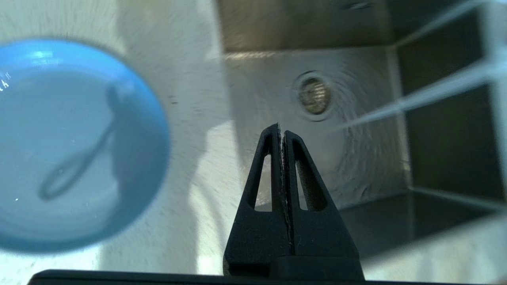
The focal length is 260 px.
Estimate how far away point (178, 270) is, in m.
0.276
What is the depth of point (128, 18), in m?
0.281
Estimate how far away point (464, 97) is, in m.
0.521
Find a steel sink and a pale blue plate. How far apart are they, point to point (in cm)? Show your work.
Steel sink: pixel (396, 158), depth ≈ 66.7 cm
Pale blue plate: pixel (75, 146), depth ≈ 25.0 cm
Gap in the image plane ≈ 54.5 cm
Depth gap = 66.7 − 25.0 = 41.7 cm
Distance = √(gap in the image plane² + depth gap²) = √(54.5² + 41.7²) = 68.6 cm
